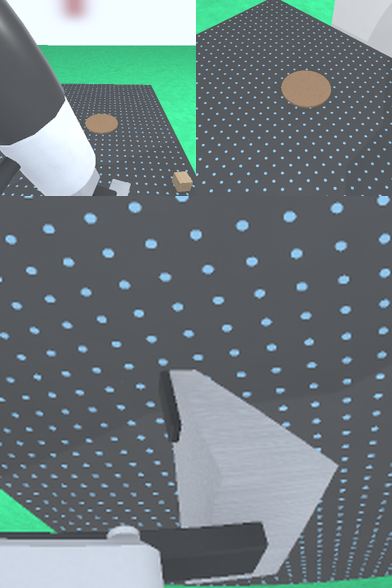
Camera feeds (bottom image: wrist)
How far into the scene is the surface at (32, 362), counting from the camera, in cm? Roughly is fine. 24 cm
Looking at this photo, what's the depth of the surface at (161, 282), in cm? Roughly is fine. 19 cm
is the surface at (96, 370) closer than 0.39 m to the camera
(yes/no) yes
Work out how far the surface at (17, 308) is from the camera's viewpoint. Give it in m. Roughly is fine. 0.21 m
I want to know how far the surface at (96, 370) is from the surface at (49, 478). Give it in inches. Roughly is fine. 6 in
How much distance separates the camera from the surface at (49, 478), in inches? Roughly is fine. 14 in
